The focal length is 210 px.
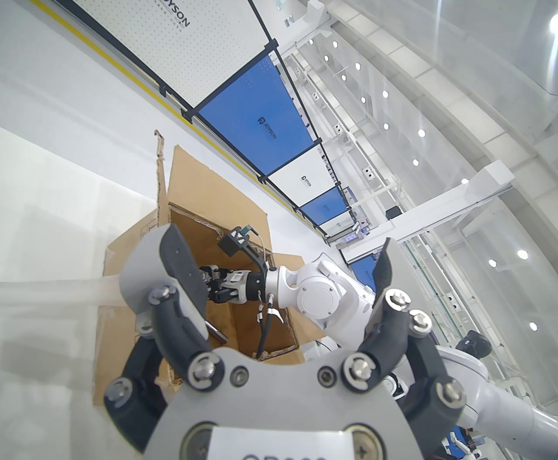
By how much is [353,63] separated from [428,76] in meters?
3.259

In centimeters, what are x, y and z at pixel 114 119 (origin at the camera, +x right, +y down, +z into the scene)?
(-109.4, -71.6, 127.3)

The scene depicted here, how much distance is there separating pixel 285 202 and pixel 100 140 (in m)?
3.224

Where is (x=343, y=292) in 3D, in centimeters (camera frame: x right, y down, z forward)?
(10.5, 11.0, 37.0)

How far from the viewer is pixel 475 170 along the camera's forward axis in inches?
249.74

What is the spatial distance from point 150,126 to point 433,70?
9.164 m

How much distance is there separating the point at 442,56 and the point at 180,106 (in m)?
8.446

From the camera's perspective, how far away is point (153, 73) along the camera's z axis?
1.736 m

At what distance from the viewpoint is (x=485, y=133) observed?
221.81 inches

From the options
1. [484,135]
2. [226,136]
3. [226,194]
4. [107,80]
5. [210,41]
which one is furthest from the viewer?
[484,135]

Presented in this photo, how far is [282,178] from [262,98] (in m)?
1.401

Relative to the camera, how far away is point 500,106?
17.124 feet

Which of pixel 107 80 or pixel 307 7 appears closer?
pixel 107 80

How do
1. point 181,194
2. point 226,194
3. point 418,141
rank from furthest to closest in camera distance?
point 418,141 > point 226,194 > point 181,194

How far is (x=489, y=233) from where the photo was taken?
6.414m

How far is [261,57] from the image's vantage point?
1.900 meters

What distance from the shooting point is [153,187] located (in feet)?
4.323

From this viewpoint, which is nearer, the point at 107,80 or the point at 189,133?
the point at 107,80

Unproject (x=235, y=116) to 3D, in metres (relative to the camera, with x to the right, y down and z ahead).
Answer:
(-0.560, -1.296, 2.332)

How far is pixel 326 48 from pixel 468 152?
24.560 ft

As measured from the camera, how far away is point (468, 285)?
7.139 meters

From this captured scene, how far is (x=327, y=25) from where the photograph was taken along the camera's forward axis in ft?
27.759

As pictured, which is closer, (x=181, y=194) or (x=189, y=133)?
(x=181, y=194)
